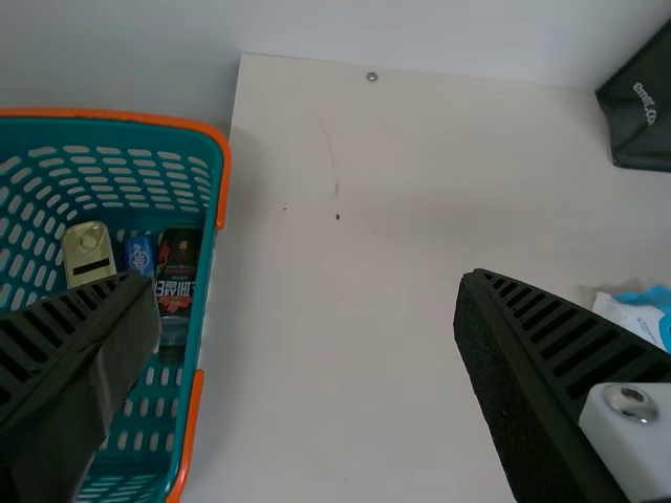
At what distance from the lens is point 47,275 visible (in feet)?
1.616

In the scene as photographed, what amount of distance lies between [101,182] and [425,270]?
0.408 meters

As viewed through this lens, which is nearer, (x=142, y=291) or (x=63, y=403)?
(x=63, y=403)

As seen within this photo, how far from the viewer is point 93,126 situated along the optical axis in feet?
1.387

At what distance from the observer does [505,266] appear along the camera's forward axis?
45.5cm

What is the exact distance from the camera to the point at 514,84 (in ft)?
1.819

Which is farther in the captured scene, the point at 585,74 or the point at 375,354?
the point at 585,74

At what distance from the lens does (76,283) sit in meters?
0.485

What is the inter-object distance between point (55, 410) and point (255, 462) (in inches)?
13.17

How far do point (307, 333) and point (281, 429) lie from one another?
9.0 cm

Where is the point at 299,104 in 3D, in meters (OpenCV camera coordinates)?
(-0.045, -0.174, 0.505)

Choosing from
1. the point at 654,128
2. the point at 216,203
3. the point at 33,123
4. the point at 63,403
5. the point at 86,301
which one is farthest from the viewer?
the point at 654,128

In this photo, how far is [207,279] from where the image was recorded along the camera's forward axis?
0.351 metres

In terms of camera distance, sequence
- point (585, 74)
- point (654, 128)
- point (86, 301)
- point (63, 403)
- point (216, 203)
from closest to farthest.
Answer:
point (63, 403) < point (86, 301) < point (216, 203) < point (654, 128) < point (585, 74)

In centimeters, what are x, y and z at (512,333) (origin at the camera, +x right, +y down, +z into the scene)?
(3.8, 1.9, 8.7)

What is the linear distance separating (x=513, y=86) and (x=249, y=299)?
449mm

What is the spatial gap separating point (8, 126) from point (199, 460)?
0.375 metres

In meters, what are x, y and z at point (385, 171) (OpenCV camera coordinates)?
(0.059, -0.087, 0.483)

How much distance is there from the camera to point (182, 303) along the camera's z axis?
470 millimetres

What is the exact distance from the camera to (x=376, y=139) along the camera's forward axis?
1.635ft

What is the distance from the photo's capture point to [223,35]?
497 millimetres

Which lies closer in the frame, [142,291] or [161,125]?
[142,291]

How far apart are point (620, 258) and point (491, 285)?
47.2 centimetres
